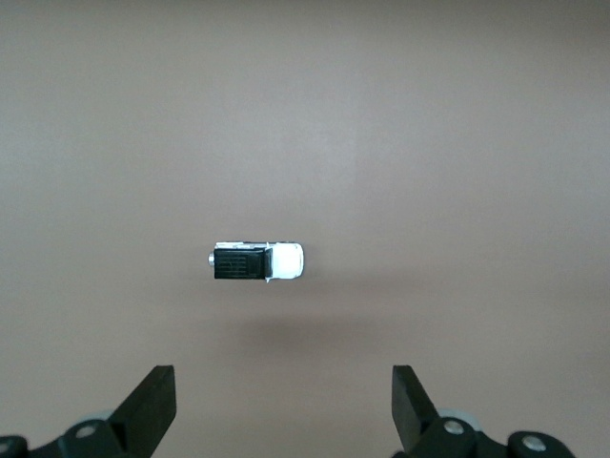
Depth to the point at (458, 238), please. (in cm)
54.4 centimeters.
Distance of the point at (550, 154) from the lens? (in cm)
53.2 centimeters.
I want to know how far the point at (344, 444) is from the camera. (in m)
0.574 meters.
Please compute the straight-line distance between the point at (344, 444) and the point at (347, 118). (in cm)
49.6 centimeters.
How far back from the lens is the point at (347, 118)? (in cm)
53.0 centimeters.
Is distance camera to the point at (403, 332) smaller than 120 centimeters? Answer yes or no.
Yes.
